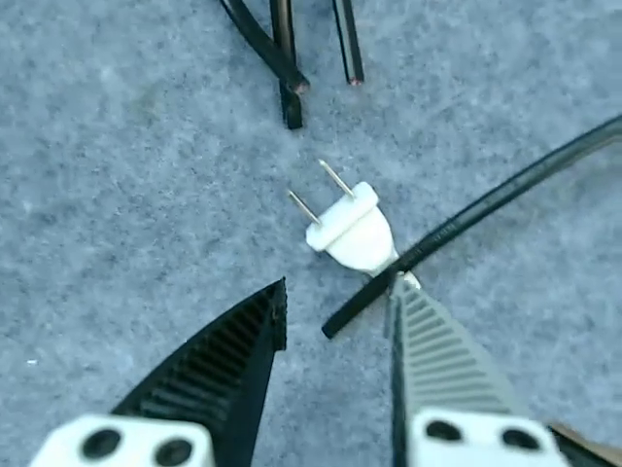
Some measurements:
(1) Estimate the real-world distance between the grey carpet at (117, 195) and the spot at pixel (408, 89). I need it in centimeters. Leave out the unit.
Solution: 9
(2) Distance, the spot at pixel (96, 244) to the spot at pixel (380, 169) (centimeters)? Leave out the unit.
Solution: 10
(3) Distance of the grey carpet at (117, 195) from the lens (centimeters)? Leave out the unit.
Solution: 14
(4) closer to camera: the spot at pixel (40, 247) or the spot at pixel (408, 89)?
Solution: spot at pixel (408, 89)
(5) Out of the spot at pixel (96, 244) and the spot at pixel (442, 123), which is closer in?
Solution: spot at pixel (442, 123)
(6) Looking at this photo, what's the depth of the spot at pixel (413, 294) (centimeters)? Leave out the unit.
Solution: 12
